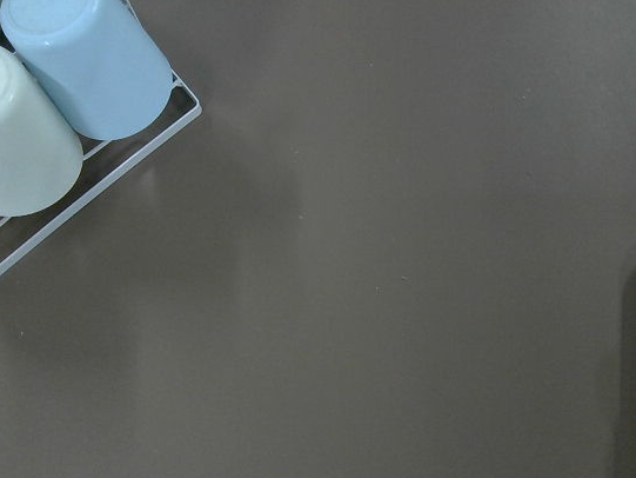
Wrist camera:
Euclidean the cup rack @ x=144, y=155–the spot at pixel x=594, y=197:
35.3 centimetres.
lens-to-spot at pixel x=200, y=245 distance:
41.4 centimetres.
viewer distance to the cup rack @ x=144, y=155:
42.1 centimetres.
the spot at pixel x=232, y=462 distance to camera:
39.1 centimetres.
the spot at pixel x=91, y=320 camera depth:
40.2 centimetres.
the spot at pixel x=307, y=438 camera distance:
39.6 centimetres.
